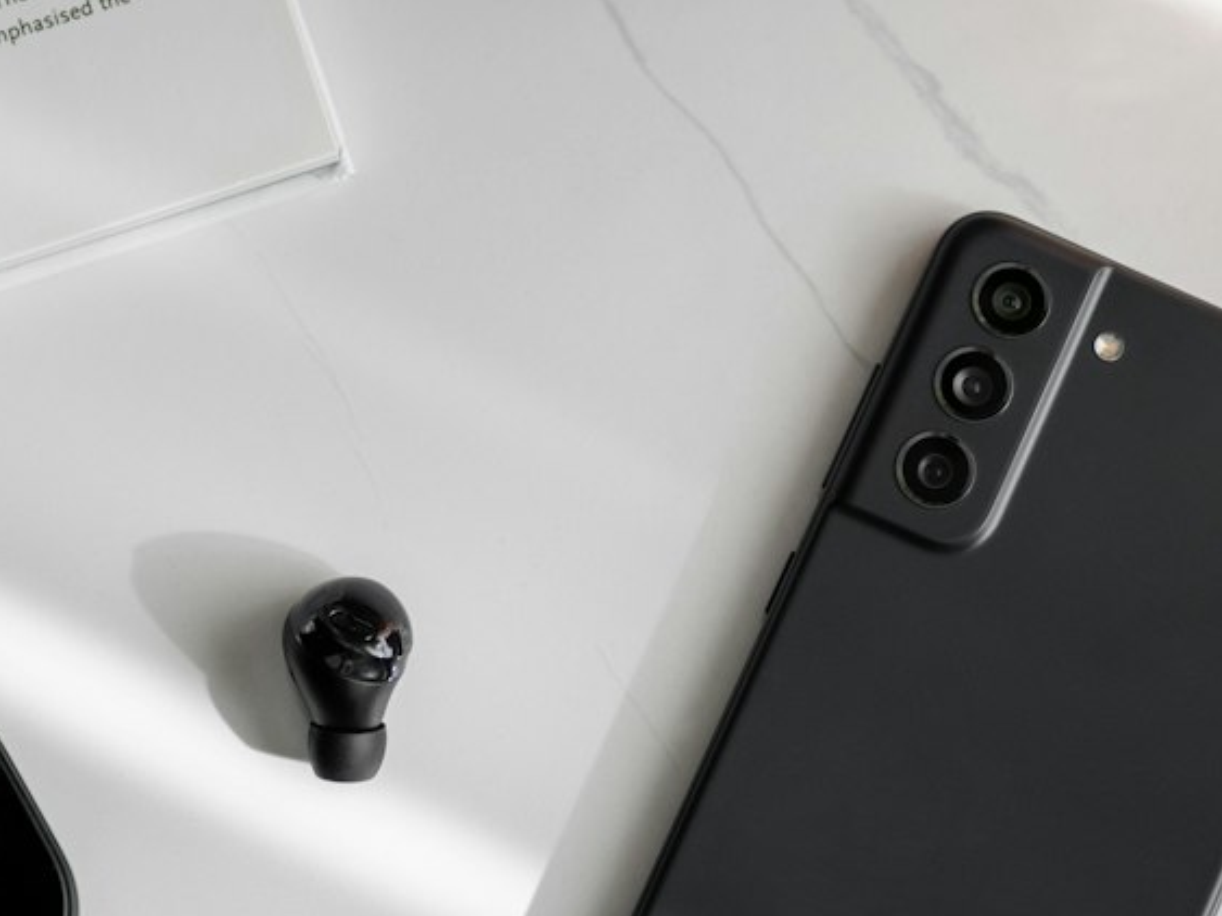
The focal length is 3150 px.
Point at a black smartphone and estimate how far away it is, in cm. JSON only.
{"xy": [973, 802], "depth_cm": 45.5}
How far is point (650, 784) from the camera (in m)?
0.46
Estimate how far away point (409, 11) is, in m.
0.46
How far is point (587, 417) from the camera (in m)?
0.46
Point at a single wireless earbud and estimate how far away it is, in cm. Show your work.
Location: (346, 671)
Endpoints: (344, 782), (350, 578)
Size in the image = sqrt((350 - 344)^2 + (782 - 578)^2) = 204 px
Actual size: about 2.8 cm
Distance = focal length * actual size / size in the image = 3150 * 2.8 / 204 = 43.2 cm
